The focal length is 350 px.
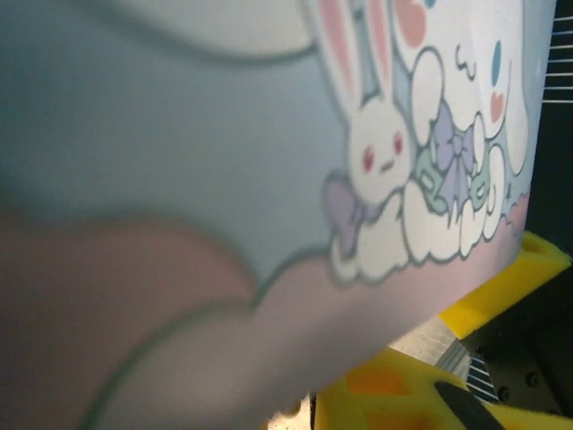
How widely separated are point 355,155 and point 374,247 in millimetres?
19

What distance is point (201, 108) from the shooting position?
39mm

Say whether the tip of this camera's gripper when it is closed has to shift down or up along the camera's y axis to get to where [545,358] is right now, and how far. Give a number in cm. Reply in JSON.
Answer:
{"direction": "down", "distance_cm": 2.6}

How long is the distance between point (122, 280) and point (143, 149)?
14 millimetres

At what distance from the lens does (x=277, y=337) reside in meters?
0.051

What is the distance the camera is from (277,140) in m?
0.046

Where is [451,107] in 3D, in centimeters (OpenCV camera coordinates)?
(3.7, -2.4, 7.7)

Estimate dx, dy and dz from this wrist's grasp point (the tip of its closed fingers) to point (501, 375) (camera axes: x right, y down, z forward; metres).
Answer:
(0.096, 0.038, 0.062)

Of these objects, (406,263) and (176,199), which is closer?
(176,199)

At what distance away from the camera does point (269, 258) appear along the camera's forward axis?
0.048 m

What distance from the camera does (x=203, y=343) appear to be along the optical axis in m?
0.043

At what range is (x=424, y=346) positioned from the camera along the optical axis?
15.33 inches

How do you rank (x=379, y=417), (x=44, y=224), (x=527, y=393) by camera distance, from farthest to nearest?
1. (x=527, y=393)
2. (x=379, y=417)
3. (x=44, y=224)

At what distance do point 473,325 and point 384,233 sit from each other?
0.120 m

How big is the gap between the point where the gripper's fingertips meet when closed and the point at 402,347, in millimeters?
278

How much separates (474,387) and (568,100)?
497 mm

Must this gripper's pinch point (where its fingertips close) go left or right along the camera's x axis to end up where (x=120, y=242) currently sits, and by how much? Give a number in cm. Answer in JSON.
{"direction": "left", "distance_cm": 1.8}

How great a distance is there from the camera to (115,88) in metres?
0.034

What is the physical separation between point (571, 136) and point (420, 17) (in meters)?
0.589

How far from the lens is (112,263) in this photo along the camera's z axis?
3.6 centimetres

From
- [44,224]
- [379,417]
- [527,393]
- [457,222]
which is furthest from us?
[527,393]

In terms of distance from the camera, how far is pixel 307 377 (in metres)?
0.057

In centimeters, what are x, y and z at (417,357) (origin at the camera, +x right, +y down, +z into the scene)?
(14.3, 15.6, 37.7)

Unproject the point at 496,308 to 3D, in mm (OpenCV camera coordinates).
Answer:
(90, 40, 148)

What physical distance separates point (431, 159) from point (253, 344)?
5.5cm
